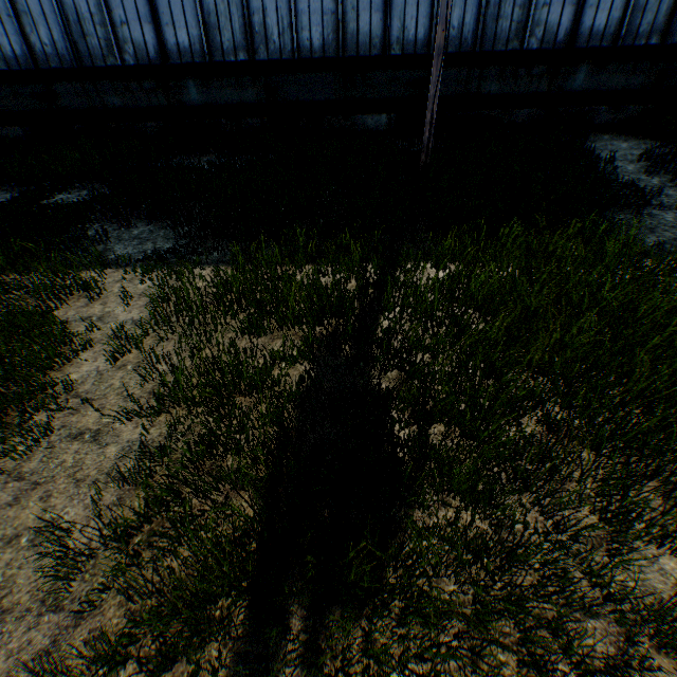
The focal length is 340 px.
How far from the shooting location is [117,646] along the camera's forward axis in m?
2.26

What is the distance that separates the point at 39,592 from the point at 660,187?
12680mm

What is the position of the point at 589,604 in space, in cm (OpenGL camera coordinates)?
(170, -181, -230)

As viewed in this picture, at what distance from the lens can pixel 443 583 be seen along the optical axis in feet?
8.65

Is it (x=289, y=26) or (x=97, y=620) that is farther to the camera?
(x=289, y=26)

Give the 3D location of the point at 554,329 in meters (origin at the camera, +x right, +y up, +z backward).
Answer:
(2.76, 0.11, -4.32)

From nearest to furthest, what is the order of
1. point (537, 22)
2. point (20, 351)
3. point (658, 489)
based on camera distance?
point (658, 489), point (20, 351), point (537, 22)

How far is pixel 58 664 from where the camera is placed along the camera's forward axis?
86.4 inches

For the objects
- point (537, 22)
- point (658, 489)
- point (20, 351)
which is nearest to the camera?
point (658, 489)

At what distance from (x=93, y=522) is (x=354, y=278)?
4364 mm

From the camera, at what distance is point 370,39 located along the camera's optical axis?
10719 mm

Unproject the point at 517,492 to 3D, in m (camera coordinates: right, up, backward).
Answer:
(1.58, -1.36, -2.98)

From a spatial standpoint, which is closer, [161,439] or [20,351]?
[161,439]

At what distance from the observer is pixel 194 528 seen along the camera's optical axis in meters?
2.70

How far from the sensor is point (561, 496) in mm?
2918

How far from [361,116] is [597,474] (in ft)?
41.2

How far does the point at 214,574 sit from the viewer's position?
2.42 meters

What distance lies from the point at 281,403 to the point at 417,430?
1.48 m

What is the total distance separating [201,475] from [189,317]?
8.18ft

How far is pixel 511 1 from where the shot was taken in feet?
33.5

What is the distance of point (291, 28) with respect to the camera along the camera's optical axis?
10617 mm

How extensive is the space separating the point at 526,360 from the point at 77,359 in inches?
222

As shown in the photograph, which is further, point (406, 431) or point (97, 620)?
point (406, 431)
